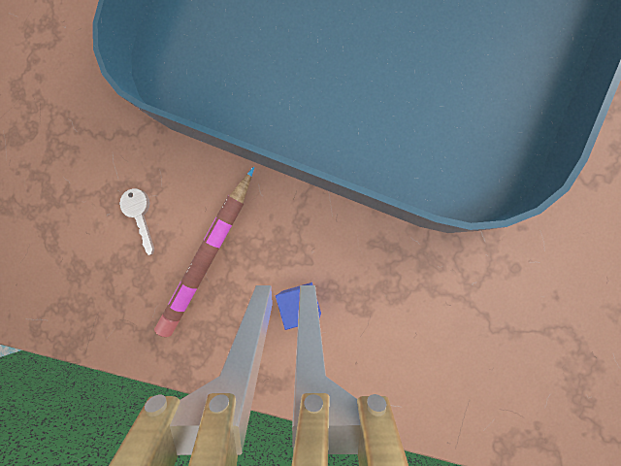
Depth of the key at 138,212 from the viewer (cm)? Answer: 20.7 centimetres
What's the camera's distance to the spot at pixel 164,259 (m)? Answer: 0.207 metres
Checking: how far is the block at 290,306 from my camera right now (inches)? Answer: 6.8 inches
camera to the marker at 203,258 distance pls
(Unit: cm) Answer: 19.1 centimetres
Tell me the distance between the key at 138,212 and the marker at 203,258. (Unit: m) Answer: 0.065 metres
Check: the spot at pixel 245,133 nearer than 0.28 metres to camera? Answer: yep
